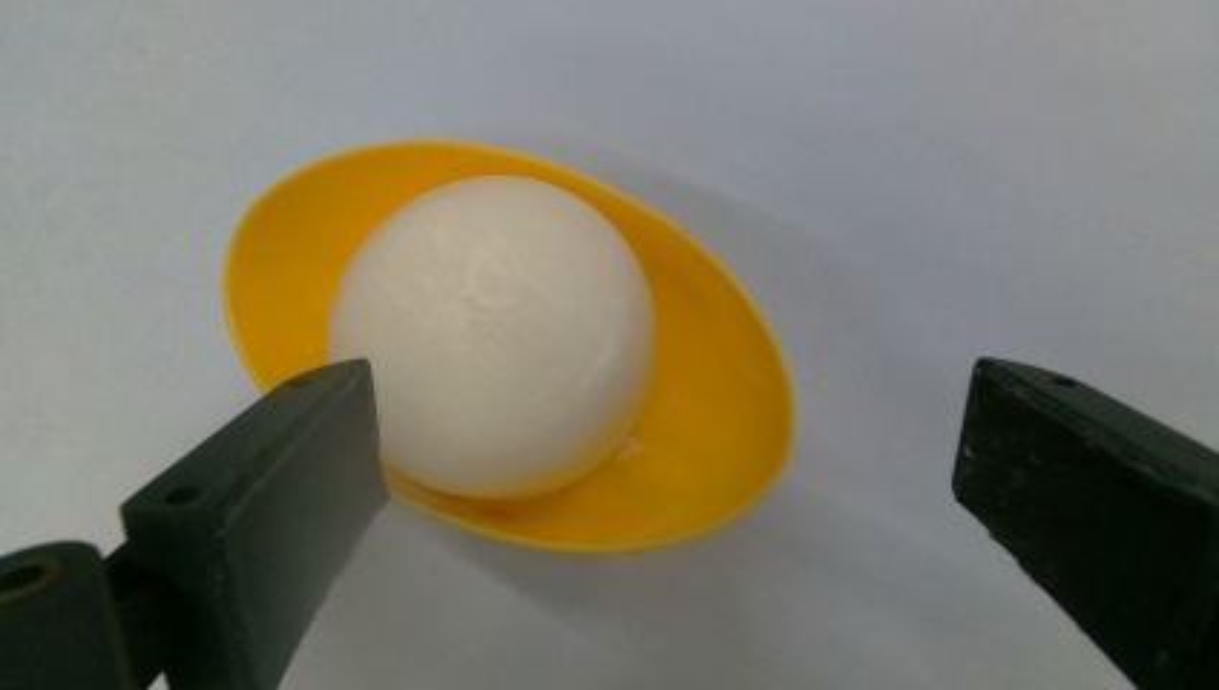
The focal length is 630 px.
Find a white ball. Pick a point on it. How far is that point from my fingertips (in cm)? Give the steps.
Where the fingertips would meet: at (657, 381), depth: about 11.2 cm
White ball: at (493, 309), depth: about 11.9 cm
Forward = object depth - fingertip depth = 11.9 - 11.2 = 0.7 cm
Right of the fingertips: about -3.1 cm
Down from the fingertips: about -1.3 cm
Distance = sqrt(forward^2 + right^2 + down^2) = sqrt(0.7^2 + (-3.1)^2 + (-1.3)^2) = 3.4 cm
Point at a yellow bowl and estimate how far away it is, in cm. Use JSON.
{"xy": [697, 467], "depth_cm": 13.7}
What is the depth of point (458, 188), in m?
0.132
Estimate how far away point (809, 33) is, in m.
0.204
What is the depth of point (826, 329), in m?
0.177
